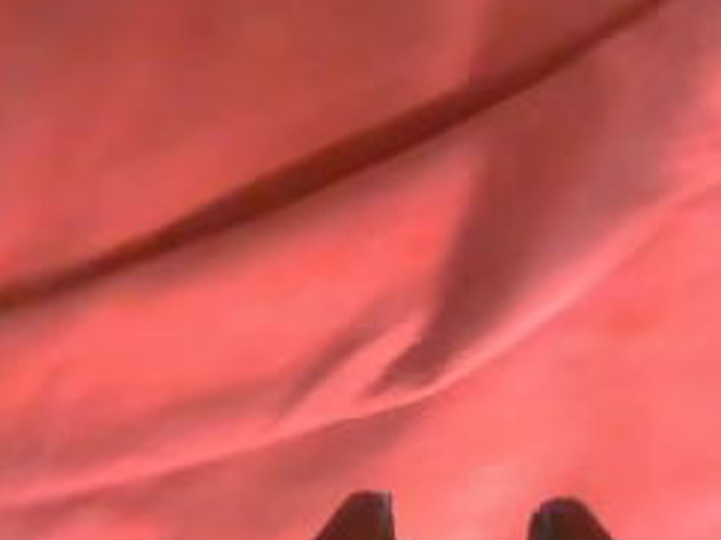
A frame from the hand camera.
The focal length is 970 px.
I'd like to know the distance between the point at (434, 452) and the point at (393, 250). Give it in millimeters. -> Roughly 41 mm.
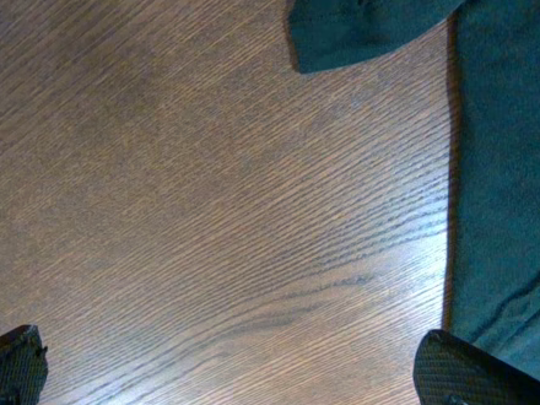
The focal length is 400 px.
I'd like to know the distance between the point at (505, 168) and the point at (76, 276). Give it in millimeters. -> Roughly 240 mm.
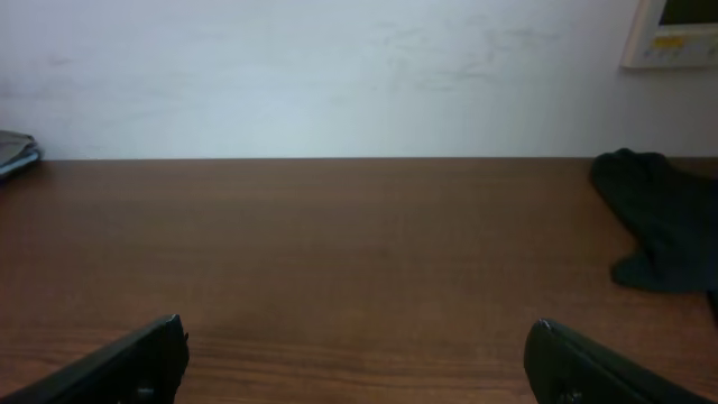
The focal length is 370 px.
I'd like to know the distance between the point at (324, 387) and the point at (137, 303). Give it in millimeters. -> Roughly 207 mm.
